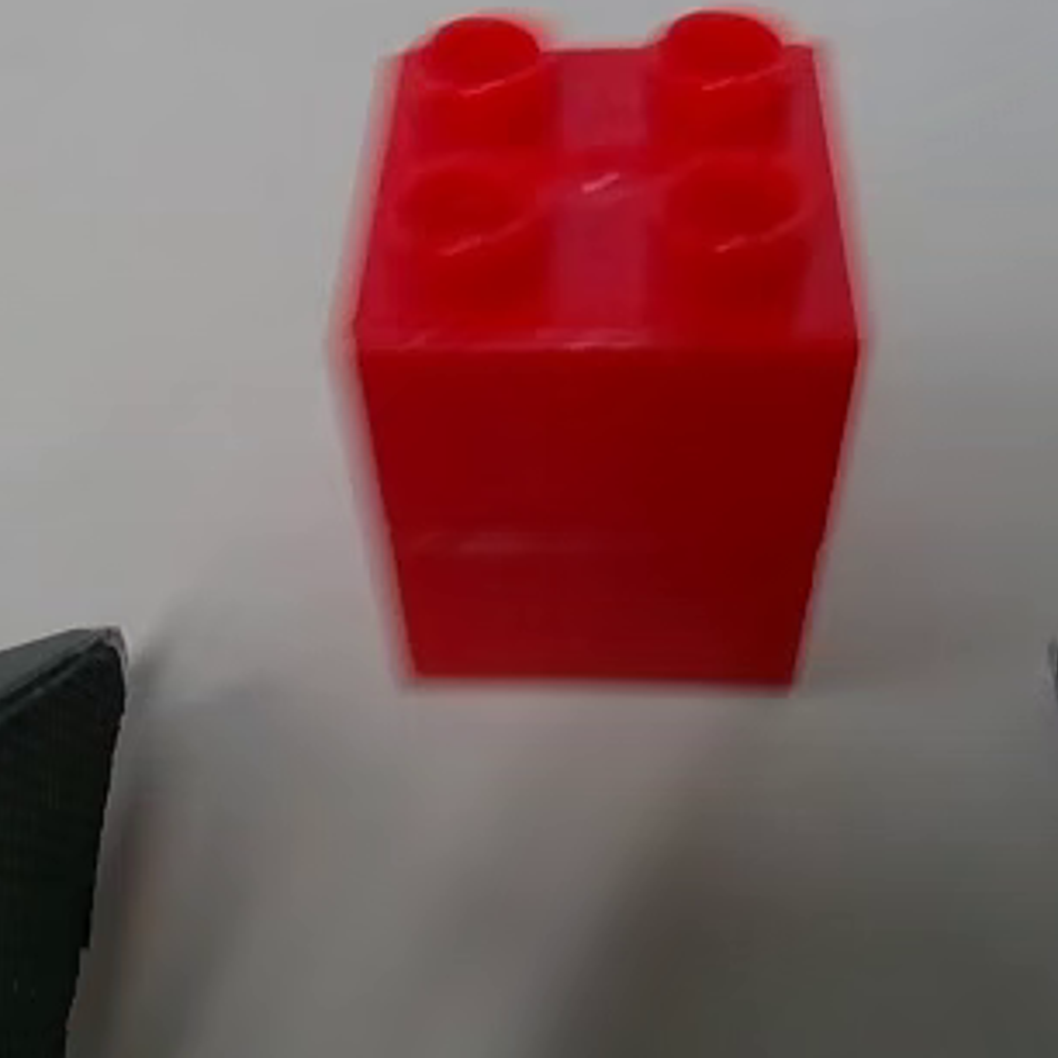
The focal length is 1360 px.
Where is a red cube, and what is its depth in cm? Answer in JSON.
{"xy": [599, 344], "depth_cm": 7.7}
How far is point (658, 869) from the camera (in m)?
0.095
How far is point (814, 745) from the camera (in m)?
0.100
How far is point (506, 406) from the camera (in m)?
0.081
